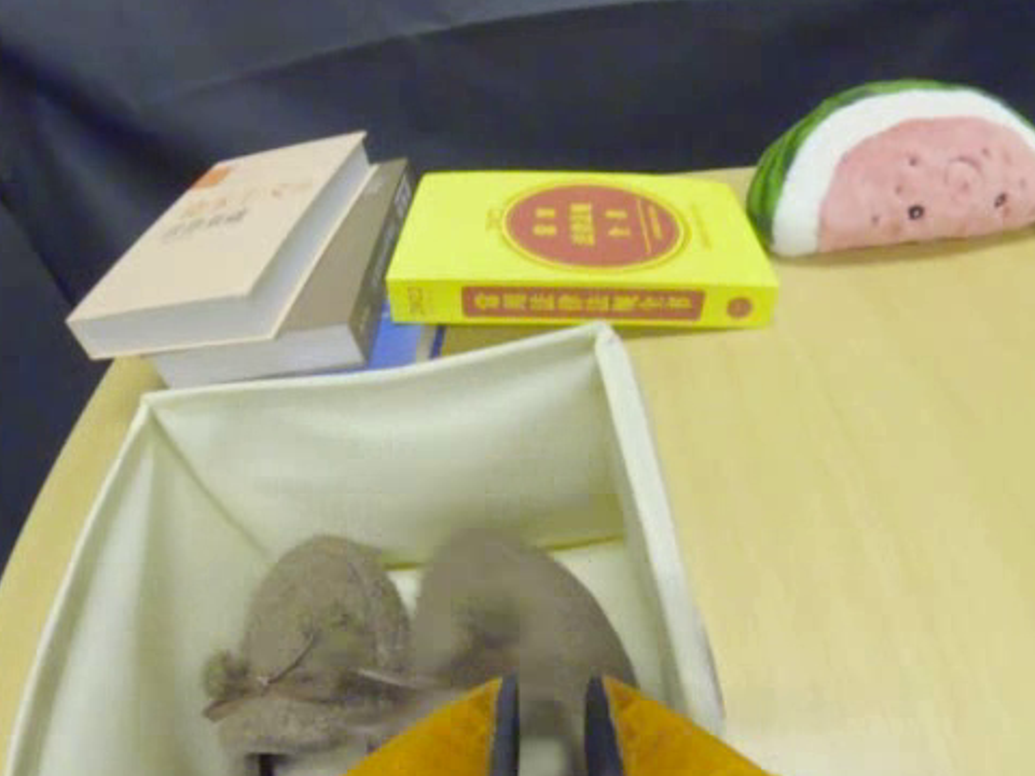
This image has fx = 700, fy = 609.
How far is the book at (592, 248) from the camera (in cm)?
49.5
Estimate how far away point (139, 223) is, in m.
0.749
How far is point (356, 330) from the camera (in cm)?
41.8
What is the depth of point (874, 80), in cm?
71.0
